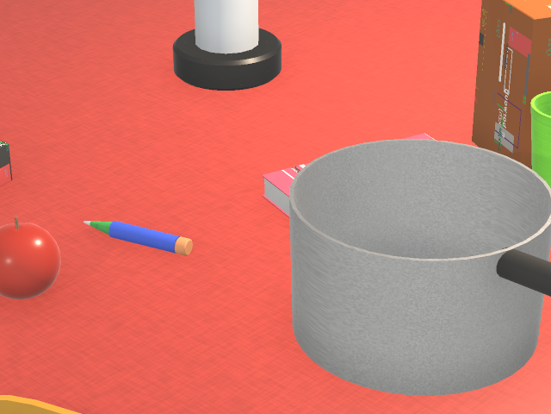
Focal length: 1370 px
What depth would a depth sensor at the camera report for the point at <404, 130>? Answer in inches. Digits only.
55.5
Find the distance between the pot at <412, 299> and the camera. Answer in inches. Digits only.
37.7
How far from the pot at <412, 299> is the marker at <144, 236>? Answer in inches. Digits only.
12.3
